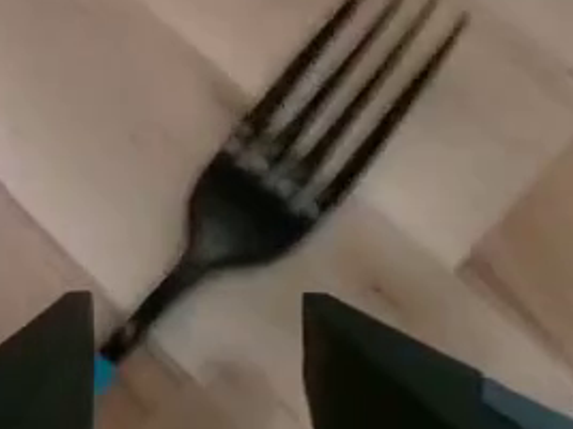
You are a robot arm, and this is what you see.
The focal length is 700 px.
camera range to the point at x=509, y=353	4.9 inches
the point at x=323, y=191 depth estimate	5.0 inches
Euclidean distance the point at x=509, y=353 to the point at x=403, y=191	1.2 inches
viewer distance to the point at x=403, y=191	5.1 inches
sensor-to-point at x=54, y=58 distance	5.0 inches
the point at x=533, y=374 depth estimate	4.9 inches
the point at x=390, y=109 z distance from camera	5.2 inches
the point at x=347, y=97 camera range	5.2 inches
